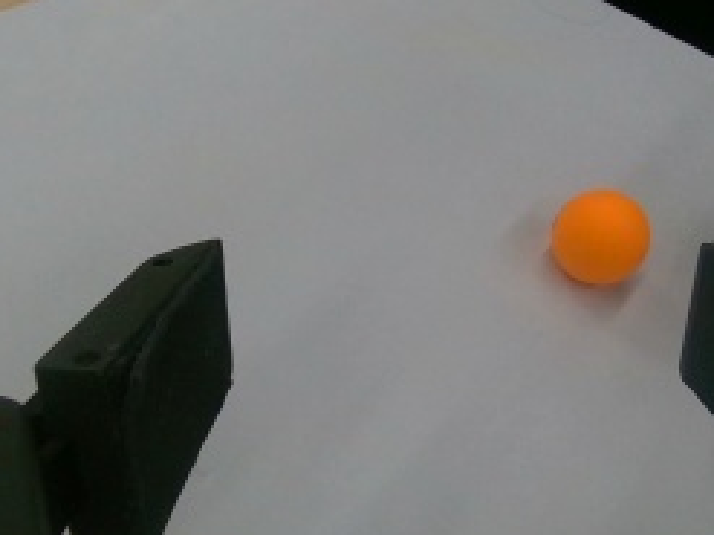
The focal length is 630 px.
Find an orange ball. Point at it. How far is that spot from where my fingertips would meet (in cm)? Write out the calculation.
Where the fingertips would meet: at (449, 283), depth ≈ 11.2 cm
Orange ball: at (602, 235), depth ≈ 25.0 cm
Forward = object depth − fingertip depth = 25.0 − 11.2 = 13.8 cm
Right of the fingertips ≈ 7.4 cm
Down from the fingertips ≈ -1.6 cm
Distance = √(forward² + right² + down²) = √(13.8² + 7.4² + (-1.6)²) = 15.7 cm
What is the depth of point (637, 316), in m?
0.270
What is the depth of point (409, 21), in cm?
37.5
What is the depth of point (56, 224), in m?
0.246
